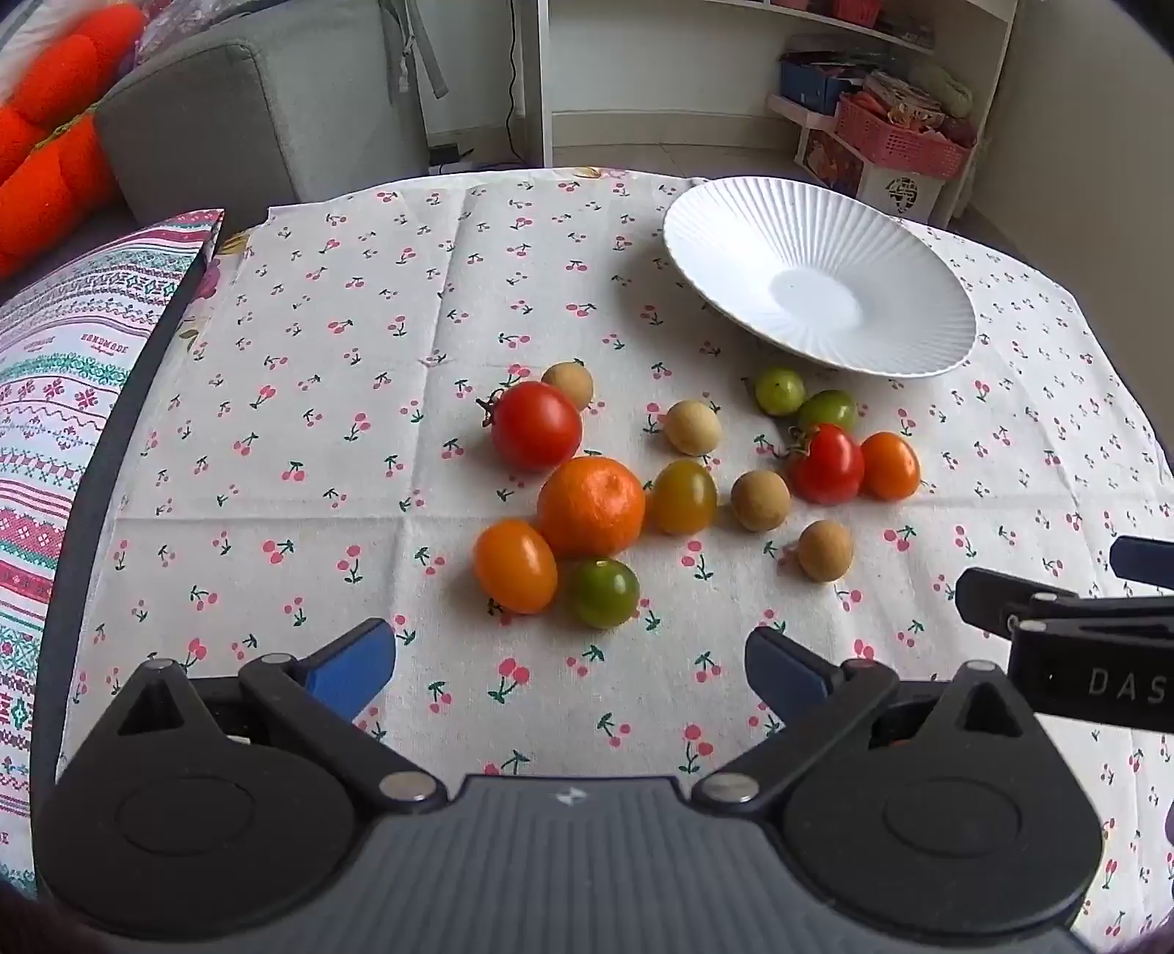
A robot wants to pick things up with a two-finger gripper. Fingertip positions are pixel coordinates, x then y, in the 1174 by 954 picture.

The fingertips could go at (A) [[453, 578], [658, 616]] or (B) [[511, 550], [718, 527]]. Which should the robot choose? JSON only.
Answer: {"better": "A", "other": "finger_hits_object"}

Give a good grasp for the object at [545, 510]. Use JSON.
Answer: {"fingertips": [[454, 556], [667, 543]]}

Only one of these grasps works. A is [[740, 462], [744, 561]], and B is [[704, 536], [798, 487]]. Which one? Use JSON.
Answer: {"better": "A", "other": "blocked"}

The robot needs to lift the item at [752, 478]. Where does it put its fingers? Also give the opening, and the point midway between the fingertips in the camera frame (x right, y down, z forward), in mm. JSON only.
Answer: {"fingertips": [[751, 558], [759, 466]], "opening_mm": 49, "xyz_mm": [83, 4, 233]}

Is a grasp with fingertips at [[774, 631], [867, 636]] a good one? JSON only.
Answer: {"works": false, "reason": "misses"}

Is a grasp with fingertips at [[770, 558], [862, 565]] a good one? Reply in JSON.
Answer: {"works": true}

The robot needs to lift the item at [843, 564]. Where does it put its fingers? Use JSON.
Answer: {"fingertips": [[812, 503], [822, 619]]}

